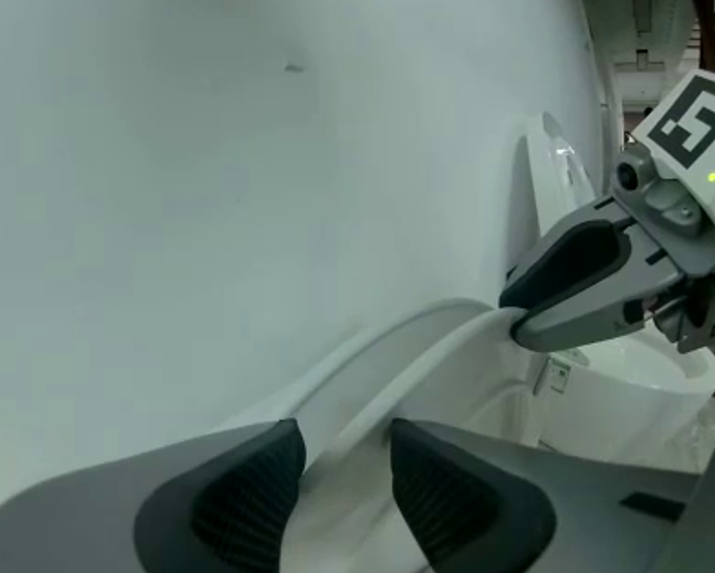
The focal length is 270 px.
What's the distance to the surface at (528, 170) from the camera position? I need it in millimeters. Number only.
728

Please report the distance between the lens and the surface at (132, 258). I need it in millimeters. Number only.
221

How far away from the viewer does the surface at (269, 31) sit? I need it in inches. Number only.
9.6

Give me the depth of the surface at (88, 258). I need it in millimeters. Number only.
194

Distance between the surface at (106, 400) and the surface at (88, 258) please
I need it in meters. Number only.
0.156

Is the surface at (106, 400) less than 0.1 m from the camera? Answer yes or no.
no

